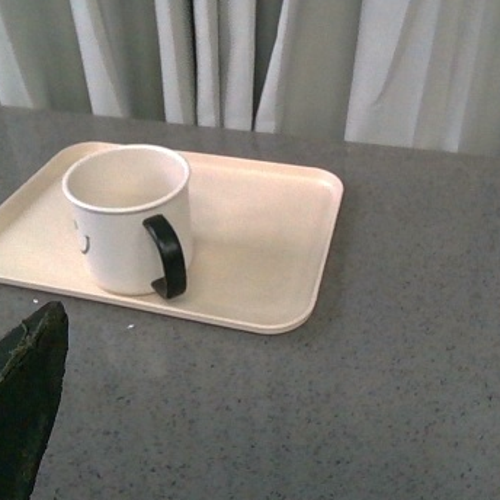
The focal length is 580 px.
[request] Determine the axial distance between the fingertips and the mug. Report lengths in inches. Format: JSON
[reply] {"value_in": 13.2}
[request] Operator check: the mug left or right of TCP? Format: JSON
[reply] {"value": "left"}
